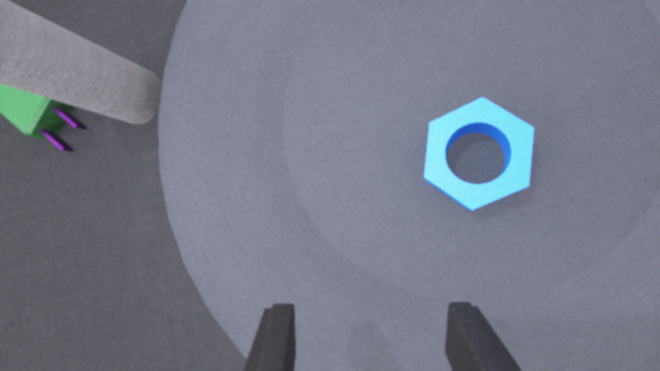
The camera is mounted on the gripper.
how far is the hand from the cylinder at 72,68 at the finger tips Answer: It's 5.4 inches.
Which way and how far, horizontally and vertically, to line the fingers up with the nut at 491,126? Answer: Move the gripper 1.7 inches to the right and 1.7 inches up.
which direction should the robot hand go, and how much, to face the charger at 37,114 straight on Answer: Move 5.8 inches to the left and 1.6 inches up to align with the charger at 37,114.
How far must the end effector travel sideways and vertically to aim directly at the spot at pixel 63,163? Answer: Roughly 5.7 inches to the left and 0.6 inches up.
For the fingertips, which is closer: the plate at 356,208 or the spot at pixel 211,353? Answer: I'd say the plate at 356,208.
Is the spot at pixel 203,38 sitting left or right of the fingertips? Answer: The spot at pixel 203,38? left.
Would the hand remain short of the charger at 37,114 following a 2.4 inches forward move along its axis? (Y/N) Answer: Y
Tell me how much farther the gripper must advance to line up with the nut at 491,126. Answer: About 1.8 inches.
